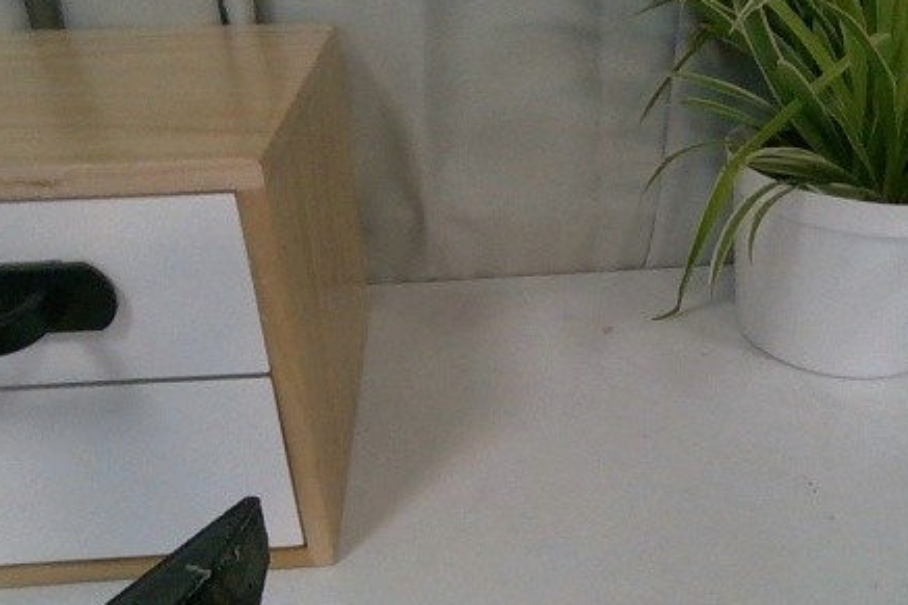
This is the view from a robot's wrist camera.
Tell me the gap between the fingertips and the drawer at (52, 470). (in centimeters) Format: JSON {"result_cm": 34.0}
